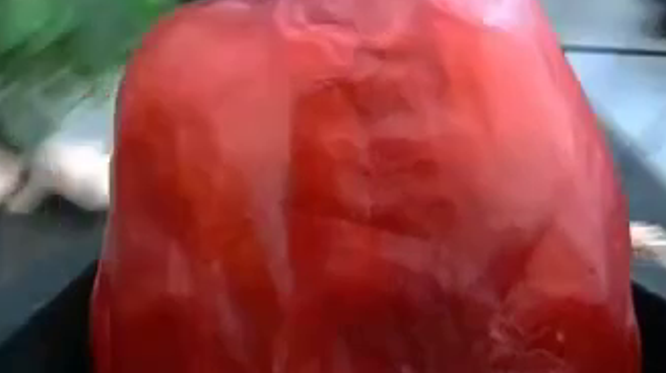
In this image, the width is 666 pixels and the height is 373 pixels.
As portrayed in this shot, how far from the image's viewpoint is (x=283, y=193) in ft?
0.232

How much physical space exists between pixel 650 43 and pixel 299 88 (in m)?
3.943

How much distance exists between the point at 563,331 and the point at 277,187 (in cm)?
3.4

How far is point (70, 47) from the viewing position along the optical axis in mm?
359

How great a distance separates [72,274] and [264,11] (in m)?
0.042

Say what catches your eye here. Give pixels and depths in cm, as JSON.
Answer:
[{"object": "apple", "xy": [368, 240], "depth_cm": 7.0}]

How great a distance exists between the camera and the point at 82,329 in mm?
86

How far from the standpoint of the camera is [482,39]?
0.249 feet

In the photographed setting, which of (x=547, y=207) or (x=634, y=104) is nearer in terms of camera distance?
(x=547, y=207)

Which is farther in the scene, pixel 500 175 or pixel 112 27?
pixel 112 27

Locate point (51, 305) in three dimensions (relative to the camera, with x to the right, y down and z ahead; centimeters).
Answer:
(-3.3, 1.4, 7.7)

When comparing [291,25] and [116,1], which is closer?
[291,25]

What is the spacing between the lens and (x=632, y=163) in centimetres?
264.1

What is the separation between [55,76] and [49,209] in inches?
10.70

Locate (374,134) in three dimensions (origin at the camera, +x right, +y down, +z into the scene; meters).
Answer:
(0.004, -0.006, 0.072)

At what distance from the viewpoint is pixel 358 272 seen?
0.230 ft

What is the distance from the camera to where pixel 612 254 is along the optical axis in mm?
78

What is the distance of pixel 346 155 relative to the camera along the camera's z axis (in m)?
0.071
